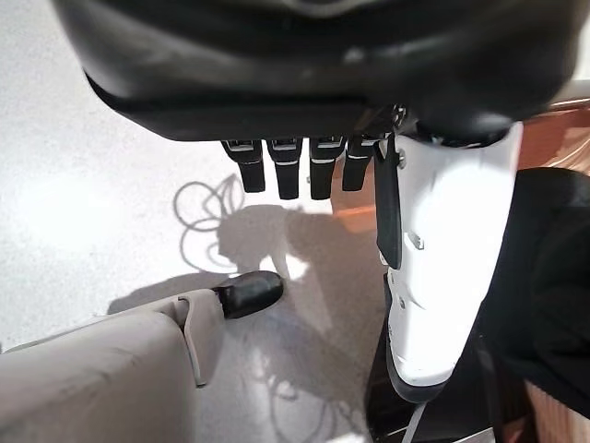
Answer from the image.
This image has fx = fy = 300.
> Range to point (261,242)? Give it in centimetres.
~50.8cm
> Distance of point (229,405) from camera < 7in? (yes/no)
no
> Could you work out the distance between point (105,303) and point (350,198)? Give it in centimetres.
~43.1cm
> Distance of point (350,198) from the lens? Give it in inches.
~21.9in
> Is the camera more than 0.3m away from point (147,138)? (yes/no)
yes
